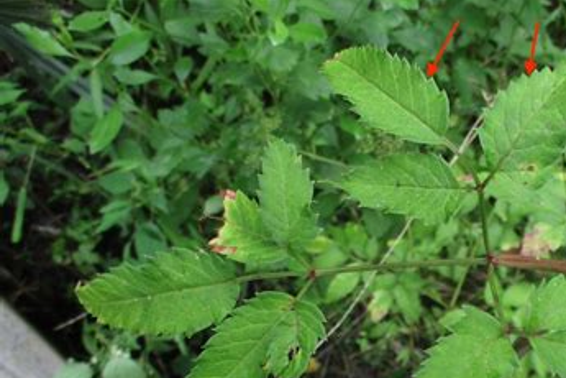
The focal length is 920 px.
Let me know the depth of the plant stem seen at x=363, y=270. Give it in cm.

Close to 41.0 centimeters.

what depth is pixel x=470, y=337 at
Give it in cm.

Somewhere near 39.3 centimeters.

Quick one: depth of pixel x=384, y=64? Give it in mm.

Roughly 394 millimeters from the viewpoint.

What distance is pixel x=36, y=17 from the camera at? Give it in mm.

Close to 553 millimeters.

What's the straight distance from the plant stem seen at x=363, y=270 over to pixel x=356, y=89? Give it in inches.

3.1 inches or so.

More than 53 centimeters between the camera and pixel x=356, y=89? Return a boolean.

false

